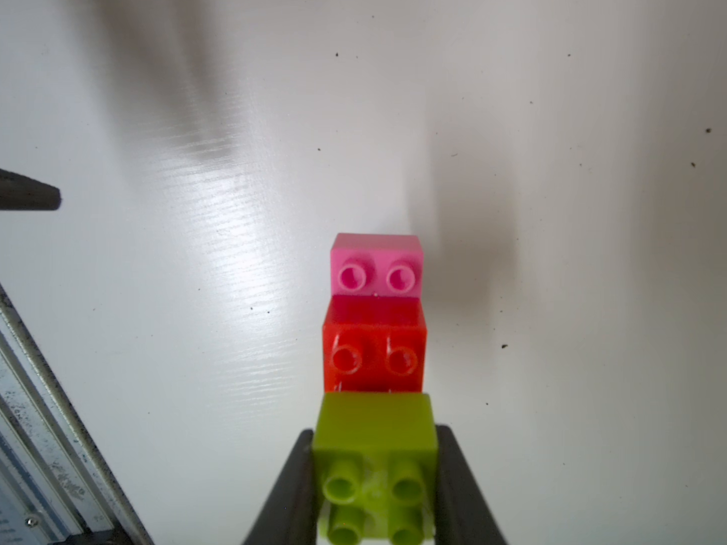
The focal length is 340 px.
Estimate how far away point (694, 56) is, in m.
0.178
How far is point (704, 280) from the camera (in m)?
0.220
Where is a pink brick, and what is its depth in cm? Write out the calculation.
Position in the image: (377, 263)
Opposite edges: (330, 263), (422, 266)
Apparent size = sqrt((422 - 330)^2 + (266 - 263)^2) = 92 px
True size: about 3.0 cm
Distance = focal length * true size / apparent size = 340 * 3.0 / 92 = 11.1 cm
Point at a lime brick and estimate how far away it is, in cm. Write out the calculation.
Position in the image: (373, 442)
Opposite edges: (315, 470), (435, 471)
Apparent size = sqrt((435 - 315)^2 + (471 - 470)^2) = 120 px
True size: about 2.9 cm
Distance = focal length * true size / apparent size = 340 * 2.9 / 120 = 8.2 cm
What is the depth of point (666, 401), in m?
0.252
